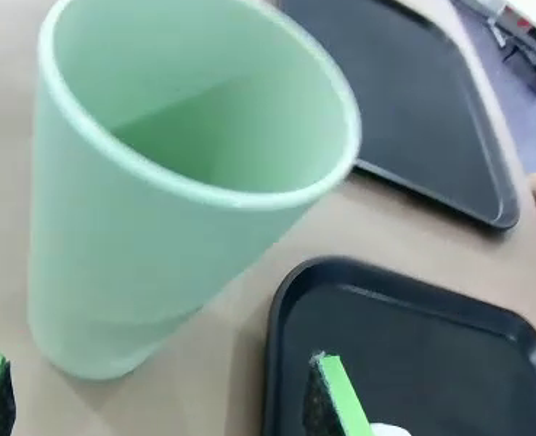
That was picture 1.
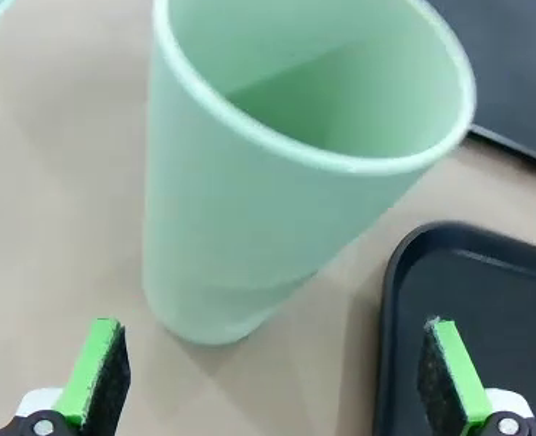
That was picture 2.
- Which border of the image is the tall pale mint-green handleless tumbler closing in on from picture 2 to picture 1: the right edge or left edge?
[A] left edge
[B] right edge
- A
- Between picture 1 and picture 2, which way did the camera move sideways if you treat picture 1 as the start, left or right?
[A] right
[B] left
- B
